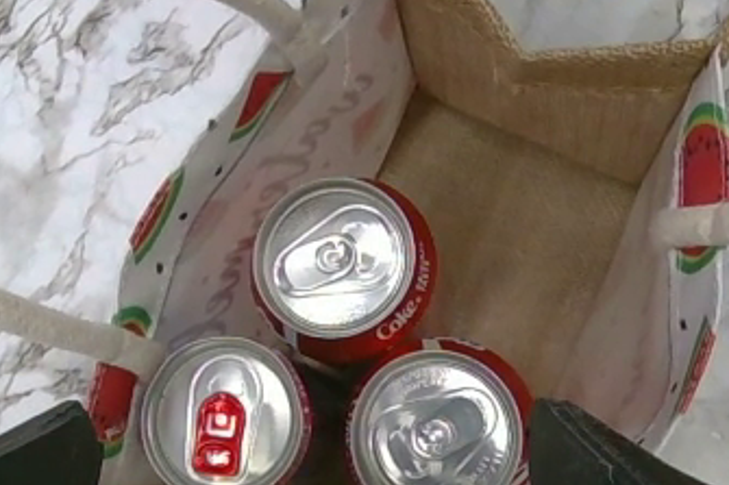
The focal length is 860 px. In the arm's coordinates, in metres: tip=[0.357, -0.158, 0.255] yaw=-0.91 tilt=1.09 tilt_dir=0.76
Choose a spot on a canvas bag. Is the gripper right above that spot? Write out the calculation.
Canvas bag: at (519, 196)
Going straight down, the gripper lands at: (400, 450)
Error right in the picture ~ 0.042 m
Error up in the picture ~ 0.118 m
Picture right, in the arm's axes = (cos(yaw), sin(yaw)) = (cos(-0.91), sin(-0.91)) = (0.614, -0.790)
Picture up, in the arm's axes = (-sin(yaw), cos(yaw)) = (0.790, 0.614)
Move = error right * picture right + error up * picture up = 0.042 * (0.614, -0.790) + 0.118 * (0.790, 0.614) = (0.119, 0.039) m
Goal = tip + move = (0.357, -0.158) + (0.119, 0.039) = (0.476, -0.119) m
Distance to move = sqrt(0.119**2 + 0.039**2) = 0.125 m
Lined up (within 0.02 m)? 0.125 >= 0.02, so no
